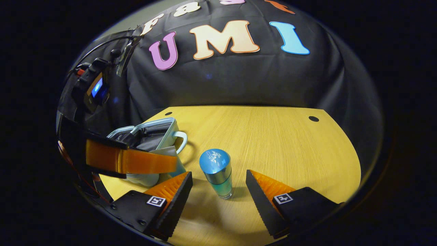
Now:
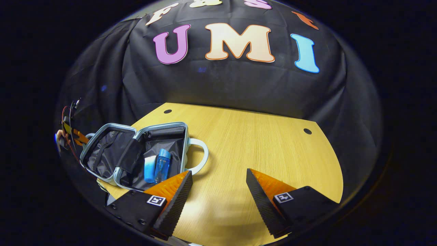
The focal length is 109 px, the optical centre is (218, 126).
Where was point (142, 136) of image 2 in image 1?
[139, 131]
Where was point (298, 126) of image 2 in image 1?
[302, 115]
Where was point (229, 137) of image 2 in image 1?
[220, 129]
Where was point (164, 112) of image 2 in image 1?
[165, 114]
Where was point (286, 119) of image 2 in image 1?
[288, 109]
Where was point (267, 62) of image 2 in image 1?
[253, 52]
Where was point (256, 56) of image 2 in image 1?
[240, 48]
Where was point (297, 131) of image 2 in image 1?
[300, 119]
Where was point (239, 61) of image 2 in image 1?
[225, 56]
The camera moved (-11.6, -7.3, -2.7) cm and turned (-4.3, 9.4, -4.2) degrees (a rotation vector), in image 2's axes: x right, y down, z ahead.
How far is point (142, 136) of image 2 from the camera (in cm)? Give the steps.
In image 1: (139, 131)
Lens distortion: too large to triangulate
Depth by eye ≈ 38.9 cm
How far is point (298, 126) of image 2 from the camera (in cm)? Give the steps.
In image 1: (302, 115)
Lens distortion: too large to triangulate
Depth by eye ≈ 52.2 cm
